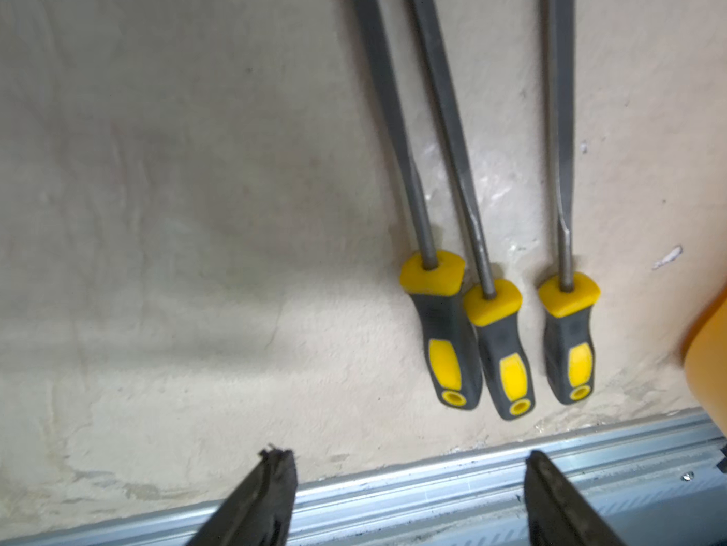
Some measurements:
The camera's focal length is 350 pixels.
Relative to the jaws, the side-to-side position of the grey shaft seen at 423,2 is 2 mm to the right.
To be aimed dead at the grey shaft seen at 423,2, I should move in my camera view up.
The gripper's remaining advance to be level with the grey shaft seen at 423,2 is 13 mm.
